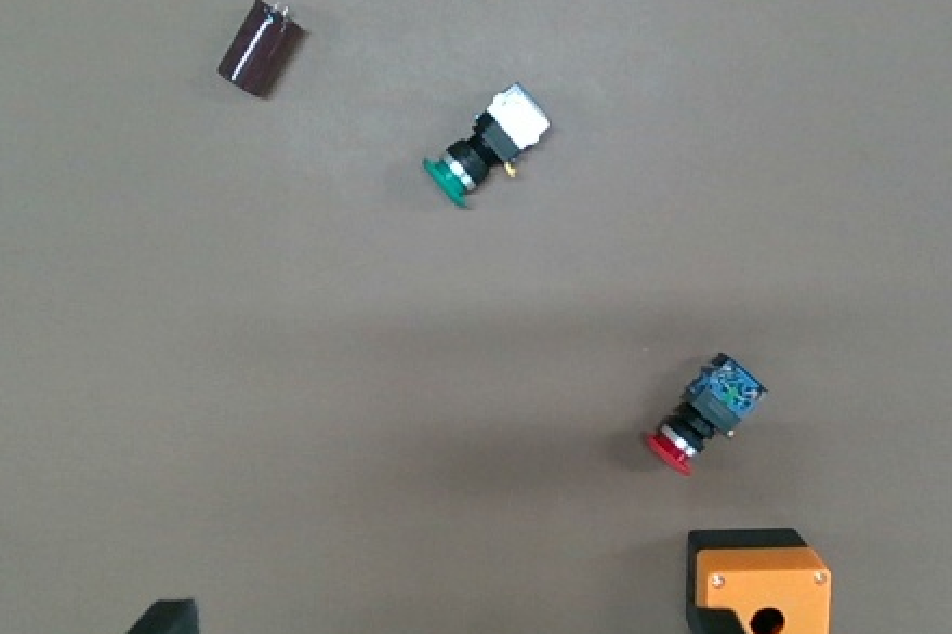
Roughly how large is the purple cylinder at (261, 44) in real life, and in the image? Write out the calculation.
Real size ≈ 5.3 cm
Endpoints: (240, 85), (282, 7)
Apparent size = √((282 - 240)² + (85 - 7)²) = 89 px
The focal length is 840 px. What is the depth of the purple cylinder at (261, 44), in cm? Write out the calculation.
Distance from the camera = focal length × real size / apparent size = 840 × 5.3 / 89 = 50.0 cm
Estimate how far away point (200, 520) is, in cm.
58.1
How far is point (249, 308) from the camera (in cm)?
55.5
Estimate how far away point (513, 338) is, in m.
0.556
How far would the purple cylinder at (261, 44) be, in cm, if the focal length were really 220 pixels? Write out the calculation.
Distance from the camera = focal length × real size / apparent size = 220 × 5.3 / 89 = 13.1 cm
